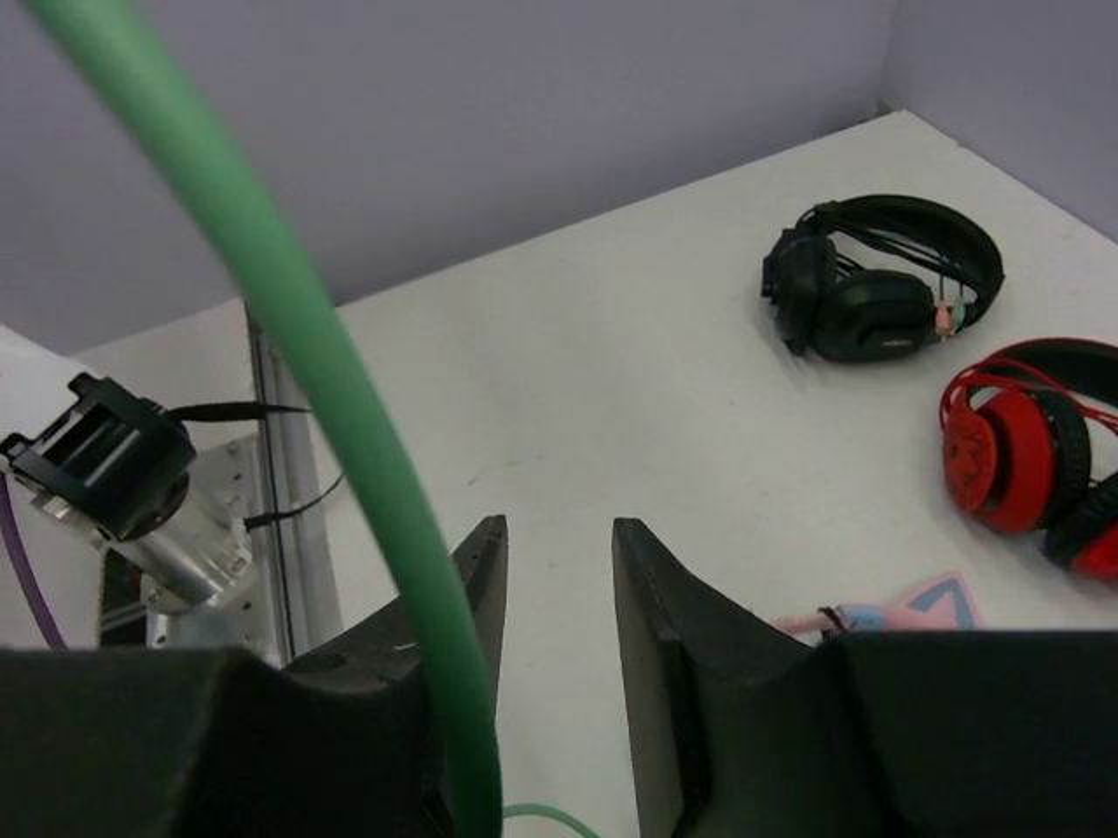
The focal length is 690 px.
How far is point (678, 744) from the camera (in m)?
0.065
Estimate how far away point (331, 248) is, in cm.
68.5
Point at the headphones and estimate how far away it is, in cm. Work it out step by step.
Position in the image: (844, 309)
Edges: (762, 279), (1001, 279)
Size in pixels = 1001 - 762 = 239 px
Actual size ≈ 18.3 cm
Distance = focal length * actual size / size in pixels = 690 * 18.3 / 239 = 52.8 cm
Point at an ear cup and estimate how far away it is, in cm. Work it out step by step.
Position in the image: (1066, 419)
Edges: (1059, 394), (1066, 514)
Size in pixels = sqrt((1066 - 1059)^2 + (514 - 394)^2) = 120 px
Actual size ≈ 7.0 cm
Distance = focal length * actual size / size in pixels = 690 * 7.0 / 120 = 40.2 cm
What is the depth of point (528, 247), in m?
0.693
